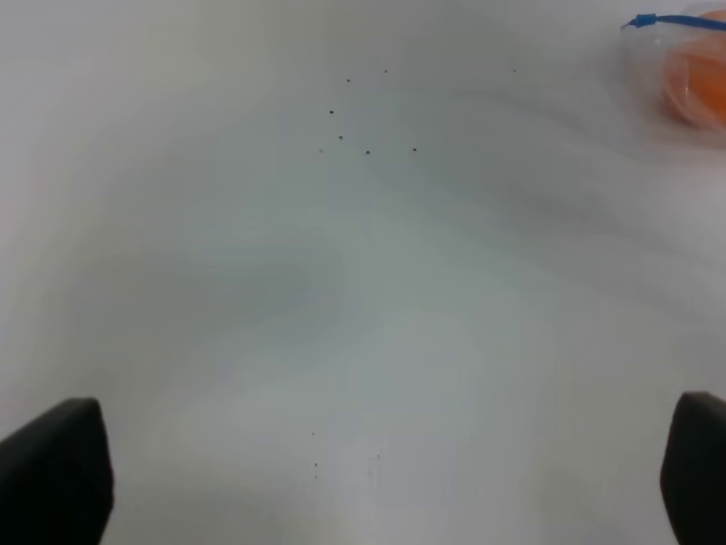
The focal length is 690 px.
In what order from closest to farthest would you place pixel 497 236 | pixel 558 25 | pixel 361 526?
pixel 361 526 < pixel 497 236 < pixel 558 25

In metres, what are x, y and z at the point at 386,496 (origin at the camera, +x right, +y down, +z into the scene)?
(0.012, 0.114, 0.355)

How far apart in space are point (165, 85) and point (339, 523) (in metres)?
0.335

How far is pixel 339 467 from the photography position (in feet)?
1.189

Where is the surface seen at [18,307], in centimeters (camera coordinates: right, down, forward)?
(-20.2, 2.0, 41.0)

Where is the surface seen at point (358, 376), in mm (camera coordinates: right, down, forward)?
(-3, 59, 389)

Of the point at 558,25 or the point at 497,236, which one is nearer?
the point at 497,236

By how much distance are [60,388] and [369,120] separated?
26.7cm

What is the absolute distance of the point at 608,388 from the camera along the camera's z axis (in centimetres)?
38.8

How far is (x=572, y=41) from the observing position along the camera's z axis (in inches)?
21.31

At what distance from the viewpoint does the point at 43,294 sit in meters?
0.414

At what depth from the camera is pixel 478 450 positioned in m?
0.369

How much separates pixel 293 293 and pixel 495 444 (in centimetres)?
14.5

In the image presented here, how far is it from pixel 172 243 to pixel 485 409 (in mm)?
216

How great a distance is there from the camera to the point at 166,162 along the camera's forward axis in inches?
18.48

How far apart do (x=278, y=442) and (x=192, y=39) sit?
0.329m

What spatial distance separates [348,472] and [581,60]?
35.9 cm

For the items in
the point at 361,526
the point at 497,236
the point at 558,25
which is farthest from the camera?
the point at 558,25

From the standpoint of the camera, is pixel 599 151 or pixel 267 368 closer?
pixel 267 368

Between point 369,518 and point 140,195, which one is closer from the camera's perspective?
point 369,518

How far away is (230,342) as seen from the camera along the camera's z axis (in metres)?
0.399

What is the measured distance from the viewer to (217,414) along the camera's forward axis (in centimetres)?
37.6

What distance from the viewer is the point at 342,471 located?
36.1 centimetres
